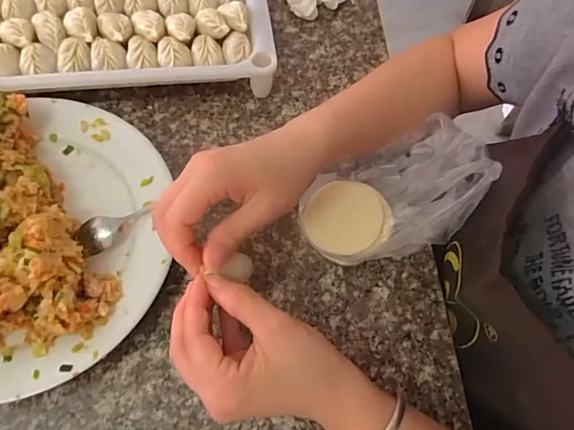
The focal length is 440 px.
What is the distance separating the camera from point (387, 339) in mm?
349

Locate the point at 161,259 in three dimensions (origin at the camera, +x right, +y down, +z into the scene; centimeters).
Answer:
(-9.7, 3.5, 34.3)

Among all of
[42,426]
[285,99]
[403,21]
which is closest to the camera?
[42,426]

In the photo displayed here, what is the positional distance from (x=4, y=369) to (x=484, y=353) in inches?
13.90

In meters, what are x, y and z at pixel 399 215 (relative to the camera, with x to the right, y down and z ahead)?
(0.091, 0.000, 0.347)

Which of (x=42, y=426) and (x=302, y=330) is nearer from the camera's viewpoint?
(x=302, y=330)

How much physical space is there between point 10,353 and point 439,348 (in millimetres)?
321

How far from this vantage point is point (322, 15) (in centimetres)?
49.8

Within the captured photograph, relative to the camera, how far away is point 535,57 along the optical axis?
0.309 m

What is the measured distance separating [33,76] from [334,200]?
279 mm

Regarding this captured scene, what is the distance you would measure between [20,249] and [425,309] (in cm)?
31.0

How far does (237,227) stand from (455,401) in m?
0.219

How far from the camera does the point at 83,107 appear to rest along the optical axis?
399 mm

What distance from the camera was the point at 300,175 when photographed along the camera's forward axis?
0.301m

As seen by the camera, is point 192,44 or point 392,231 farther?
point 192,44

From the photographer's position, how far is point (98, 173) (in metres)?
0.386

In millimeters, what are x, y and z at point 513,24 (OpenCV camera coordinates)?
(169, -142, 320)

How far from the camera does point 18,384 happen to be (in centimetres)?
30.6

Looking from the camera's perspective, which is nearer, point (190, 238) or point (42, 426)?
point (190, 238)

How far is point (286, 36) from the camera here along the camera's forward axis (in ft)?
1.564

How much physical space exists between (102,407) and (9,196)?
6.57 inches

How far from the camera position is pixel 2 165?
33.9 cm

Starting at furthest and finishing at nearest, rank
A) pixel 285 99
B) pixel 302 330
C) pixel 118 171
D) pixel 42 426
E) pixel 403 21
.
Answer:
pixel 403 21
pixel 285 99
pixel 118 171
pixel 42 426
pixel 302 330
